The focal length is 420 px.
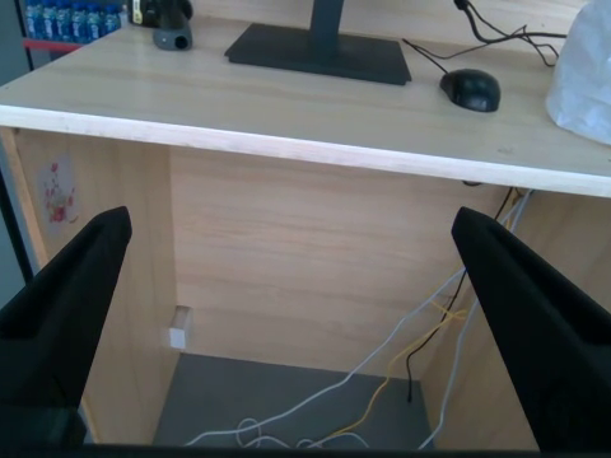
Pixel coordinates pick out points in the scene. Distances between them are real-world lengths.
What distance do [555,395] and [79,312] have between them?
10.2 centimetres

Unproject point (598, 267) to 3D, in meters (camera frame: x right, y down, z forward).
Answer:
(0.456, 0.061, 0.695)

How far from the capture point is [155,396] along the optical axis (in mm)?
995

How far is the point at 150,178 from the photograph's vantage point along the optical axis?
0.749 m

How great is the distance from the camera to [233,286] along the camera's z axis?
3.535ft

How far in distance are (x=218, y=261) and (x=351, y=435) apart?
23.60 inches

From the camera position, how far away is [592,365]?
80 millimetres

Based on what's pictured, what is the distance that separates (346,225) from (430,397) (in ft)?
1.947

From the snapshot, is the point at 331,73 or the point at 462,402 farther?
the point at 462,402

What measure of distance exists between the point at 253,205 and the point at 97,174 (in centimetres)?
43.4

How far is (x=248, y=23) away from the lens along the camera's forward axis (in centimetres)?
66.7

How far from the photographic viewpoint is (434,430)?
1.155 m

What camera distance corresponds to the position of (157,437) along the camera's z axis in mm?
1043

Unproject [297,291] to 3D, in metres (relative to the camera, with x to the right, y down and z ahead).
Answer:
(-0.026, 0.165, 1.084)

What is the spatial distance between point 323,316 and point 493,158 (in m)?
0.834

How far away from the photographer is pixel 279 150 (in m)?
0.339

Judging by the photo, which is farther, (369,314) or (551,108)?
(369,314)

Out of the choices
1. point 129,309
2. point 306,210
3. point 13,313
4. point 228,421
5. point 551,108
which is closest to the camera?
point 13,313

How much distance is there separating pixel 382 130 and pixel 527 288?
0.300 metres

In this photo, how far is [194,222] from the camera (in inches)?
37.39

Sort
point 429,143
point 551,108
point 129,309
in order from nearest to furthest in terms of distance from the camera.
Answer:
point 429,143 → point 551,108 → point 129,309

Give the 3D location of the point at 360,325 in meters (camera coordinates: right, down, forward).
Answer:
(0.147, 0.264, 1.154)

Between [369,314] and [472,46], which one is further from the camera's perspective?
[369,314]
